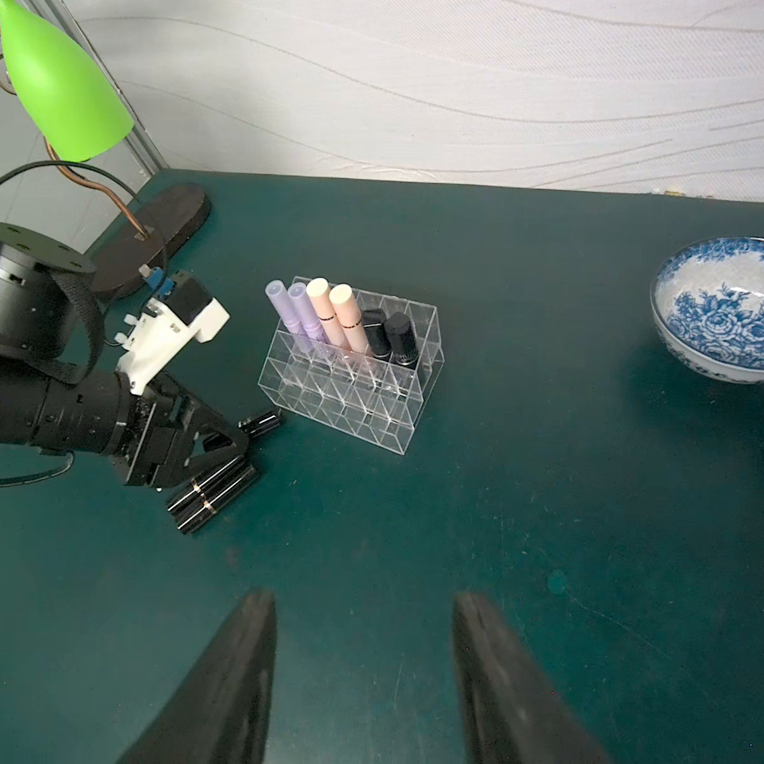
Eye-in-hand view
If this photo were cut into a left photo and a right photo, which one, left or right, would the loose glossy black lipsticks at (211, 493) mostly be missing from?
Answer: right
After a horizontal flip (left swapped with right), which half of the image would the part of the round ceramic bowl at (752, 311) be in, left or right?
Answer: left
Gust hitting the round ceramic bowl at (752, 311) on its centre-facing side: would it move right or left in the photo?
Answer: right
Sorting the image centre and the loose glossy black lipsticks at (211, 493) by x descending, which comes first, the centre or the object?
Answer: the centre
